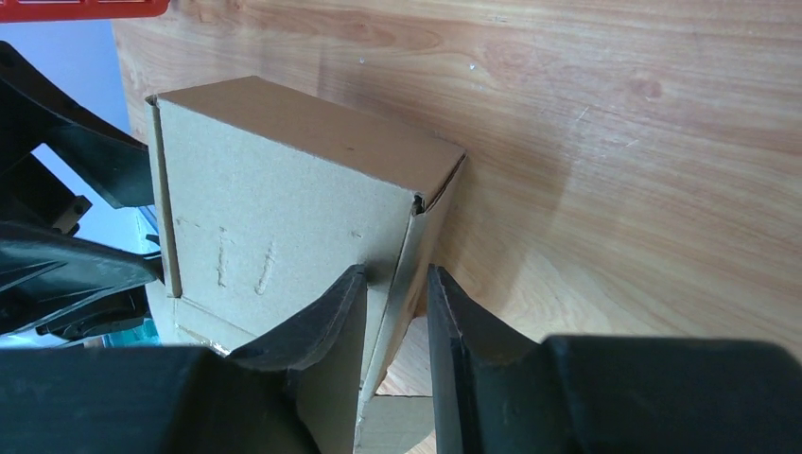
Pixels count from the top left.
### If I'm looking through this camera, how far away is the box seen at (305, 186)? Tell me briefly.
It's about 6 inches away.

### How far to the side of the end effector does the box seen at (305, 186) lie? Tell me briefly.
About 1 inch to the left, I think.

